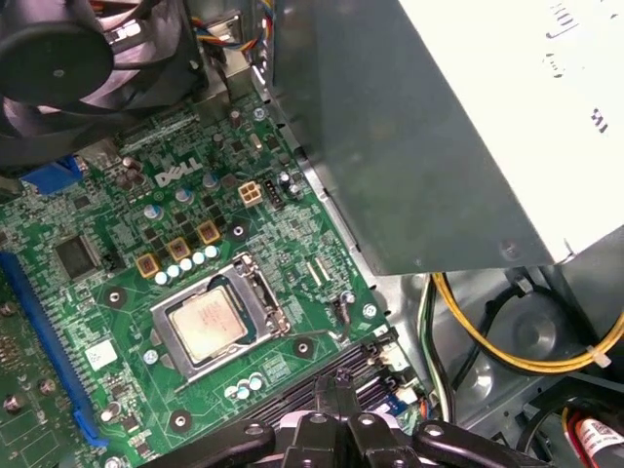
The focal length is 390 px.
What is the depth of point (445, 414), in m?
0.21
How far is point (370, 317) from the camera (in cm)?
22.2
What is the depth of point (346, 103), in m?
0.15
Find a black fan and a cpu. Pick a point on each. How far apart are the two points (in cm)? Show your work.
Black fan: at (77, 67), depth: about 12.6 cm
Cpu: at (207, 323), depth: about 20.7 cm
Gap across the image: about 10.4 cm
Depth gap = 20.7 - 12.6 = 8.1 cm
Straight-line distance = sqrt(gap across the image^2 + depth gap^2) = sqrt(10.4^2 + 8.1^2) = 13.2 cm
